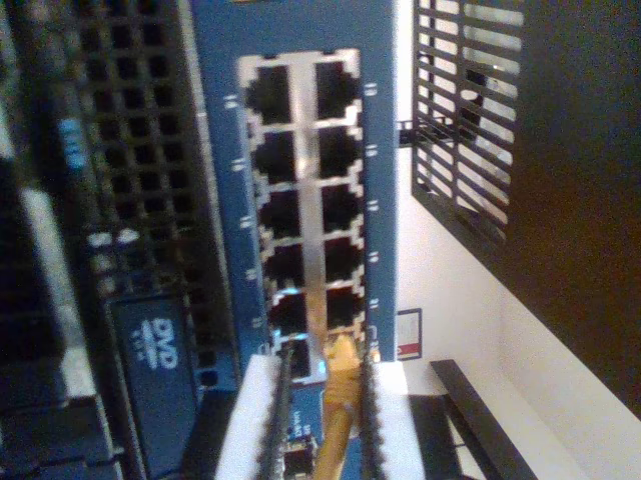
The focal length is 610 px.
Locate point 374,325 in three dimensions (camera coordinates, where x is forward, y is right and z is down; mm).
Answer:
(167, 13, 24)

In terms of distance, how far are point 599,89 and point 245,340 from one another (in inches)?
9.40

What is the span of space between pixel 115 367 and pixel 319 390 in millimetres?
57

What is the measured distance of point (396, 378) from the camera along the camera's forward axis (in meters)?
0.13

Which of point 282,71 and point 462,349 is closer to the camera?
point 282,71

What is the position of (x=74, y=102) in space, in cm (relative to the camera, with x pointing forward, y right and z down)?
(11.6, -4.8, -2.5)

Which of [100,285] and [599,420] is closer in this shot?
[100,285]

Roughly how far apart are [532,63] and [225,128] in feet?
0.94

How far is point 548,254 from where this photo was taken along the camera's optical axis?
1.230ft

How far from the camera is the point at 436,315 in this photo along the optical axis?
4326 millimetres

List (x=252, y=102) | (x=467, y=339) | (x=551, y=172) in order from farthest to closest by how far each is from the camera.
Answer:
(x=467, y=339) > (x=551, y=172) > (x=252, y=102)

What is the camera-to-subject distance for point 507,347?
4.18 meters

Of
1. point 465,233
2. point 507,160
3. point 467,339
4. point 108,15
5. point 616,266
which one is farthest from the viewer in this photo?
point 467,339

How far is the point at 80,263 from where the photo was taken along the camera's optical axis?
0.420ft

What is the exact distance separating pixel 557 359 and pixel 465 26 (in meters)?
3.38

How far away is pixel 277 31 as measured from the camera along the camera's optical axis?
0.425 ft

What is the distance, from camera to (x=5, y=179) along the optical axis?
0.380 feet

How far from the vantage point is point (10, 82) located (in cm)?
11.1

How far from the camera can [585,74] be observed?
317 mm

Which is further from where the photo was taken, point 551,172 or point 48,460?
point 551,172

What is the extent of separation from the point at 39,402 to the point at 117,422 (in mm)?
19

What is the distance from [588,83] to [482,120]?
0.14 m

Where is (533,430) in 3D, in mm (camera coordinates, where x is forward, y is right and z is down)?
(3626, 1212, 1139)
